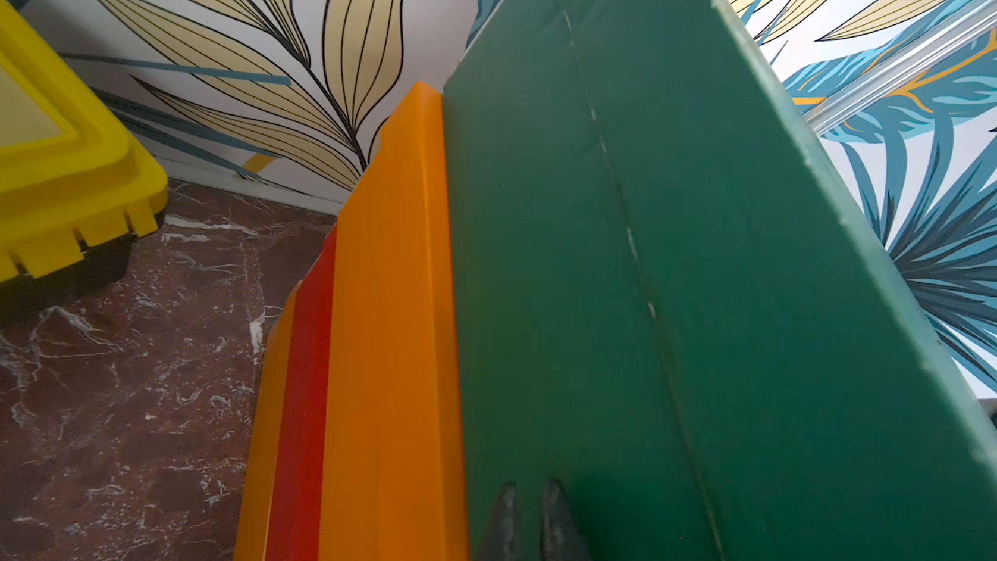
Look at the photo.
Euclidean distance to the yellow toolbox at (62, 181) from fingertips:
32.2cm
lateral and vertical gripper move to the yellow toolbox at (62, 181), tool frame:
left 27.4cm, up 2.5cm
